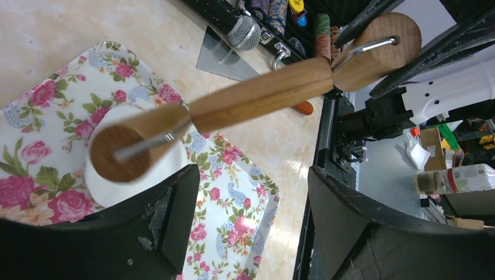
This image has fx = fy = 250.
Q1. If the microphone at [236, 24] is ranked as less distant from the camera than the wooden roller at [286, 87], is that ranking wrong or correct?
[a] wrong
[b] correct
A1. a

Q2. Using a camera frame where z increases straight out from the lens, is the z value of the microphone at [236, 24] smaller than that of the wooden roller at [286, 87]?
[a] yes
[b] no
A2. b

